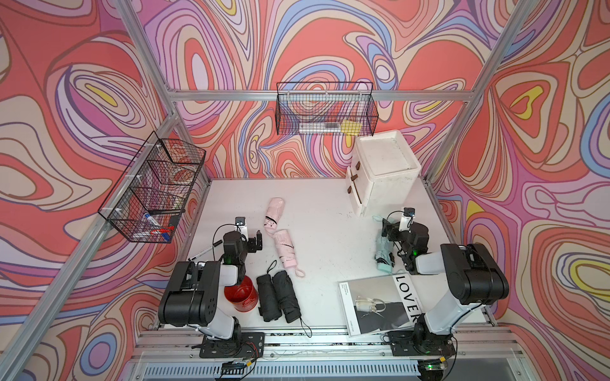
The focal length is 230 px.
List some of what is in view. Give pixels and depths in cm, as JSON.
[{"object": "yellow item in basket", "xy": [347, 125], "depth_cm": 92.0}, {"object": "transparent box in basket", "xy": [326, 127], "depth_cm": 83.8}]
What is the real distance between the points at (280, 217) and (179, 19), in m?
0.78
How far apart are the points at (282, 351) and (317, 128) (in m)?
0.76
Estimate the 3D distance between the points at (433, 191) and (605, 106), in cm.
72.6
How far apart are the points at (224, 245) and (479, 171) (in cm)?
96.9
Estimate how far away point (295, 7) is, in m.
0.73
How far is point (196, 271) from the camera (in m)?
0.53
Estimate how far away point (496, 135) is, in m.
0.82
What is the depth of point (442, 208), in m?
1.16
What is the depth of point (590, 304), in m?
0.55
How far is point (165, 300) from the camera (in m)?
0.46
